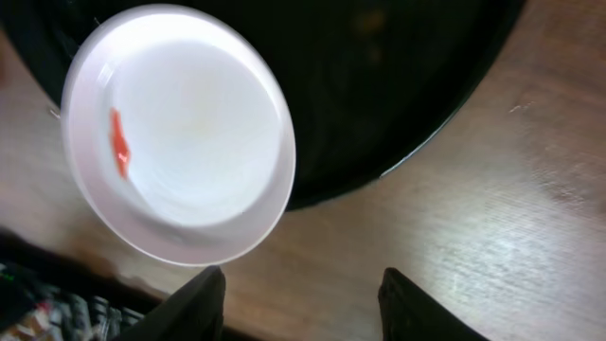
Looking down the gripper's axis, how far ahead of the tips is the round white shallow plate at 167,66? 16.8 centimeters along the approach axis.
The round white shallow plate, relative to the gripper: left side or right side? My answer: left.
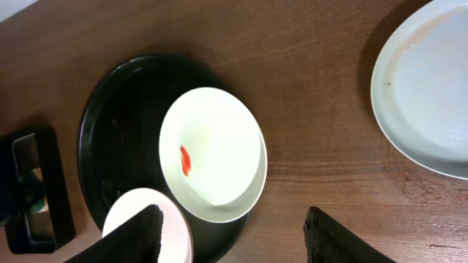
Looking down the gripper's axis, how far ahead of the tips is the round white shallow plate at 420,76? 18.7 centimeters along the approach axis.
The round white shallow plate at 420,76, relative to the gripper: left side or right side? My answer: right.
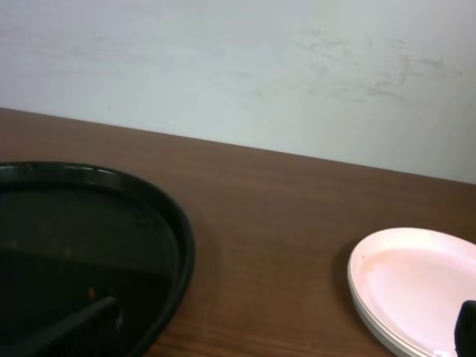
Looking down the gripper's axis, how far ahead of the tips is the round white shallow plate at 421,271? 24.3 centimeters along the approach axis.
The round white shallow plate, relative to the gripper: left side or right side? My answer: right.
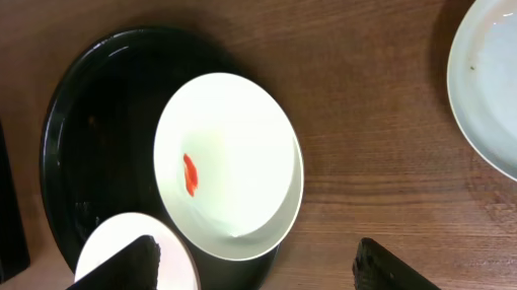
Looking down the gripper's axis, how far ahead of the tips is the round white shallow plate at 515,57? 18.7 centimeters along the approach axis.
The round white shallow plate at 515,57, relative to the gripper: left side or right side? My answer: right.
